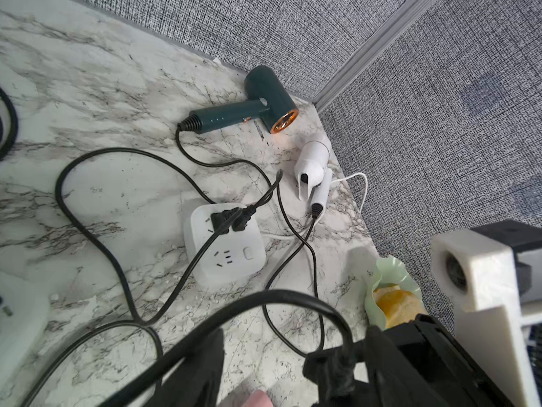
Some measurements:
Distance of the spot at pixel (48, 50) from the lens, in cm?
28.5 centimeters
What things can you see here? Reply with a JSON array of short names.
["green hair dryer", "white hair dryer", "white power strip", "black cables", "pale green bowl-like container", "marble-patterned tabletop", "grey fabric partition", "black gripper"]
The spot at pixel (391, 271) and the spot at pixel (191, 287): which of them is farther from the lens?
the spot at pixel (391, 271)
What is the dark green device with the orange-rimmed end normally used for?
Drying hair
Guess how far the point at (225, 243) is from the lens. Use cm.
29.0 centimeters
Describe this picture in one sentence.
A black gripper is held over a marble-patterned table where a green hair dryer, a white hair dryer and a white power strip lie among black cables, with grey fabric partitions behind.
